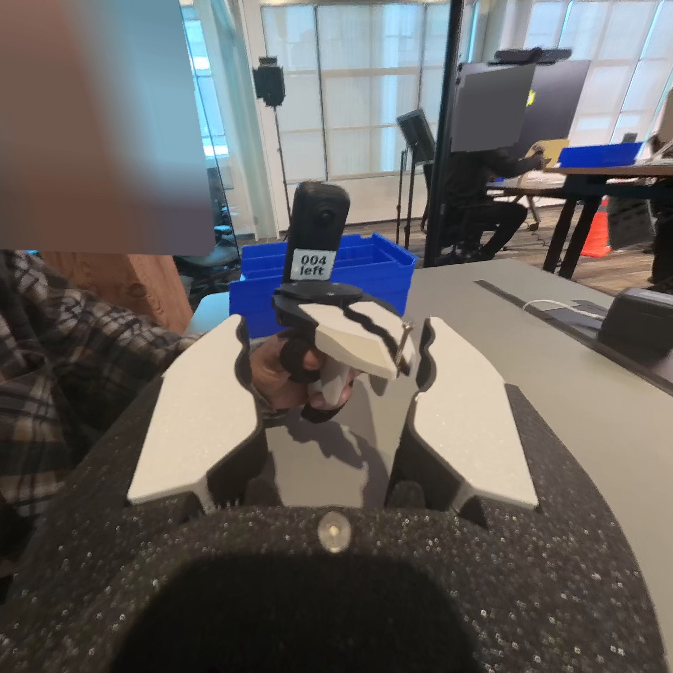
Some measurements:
1. What's the length of the vector from pixel (510,43) to pixel (504,252)? Report lengths in cm. A rough figure will do. Just the number.
316
2. Let me know the depth of pixel (510,43). Report lengths in cm. A rough figure will do. Just the number.
389
3. I'm checking: pixel (349,355) further than 8 cm from the camera? Answer yes or no.
yes
4. Which one is less deep in the scene, pixel (374,247) or pixel (504,252)?
pixel (374,247)
5. How much distance separates the camera from pixel (291,160)? Report lengths in cm. A rough figure will do. Just the number.
436
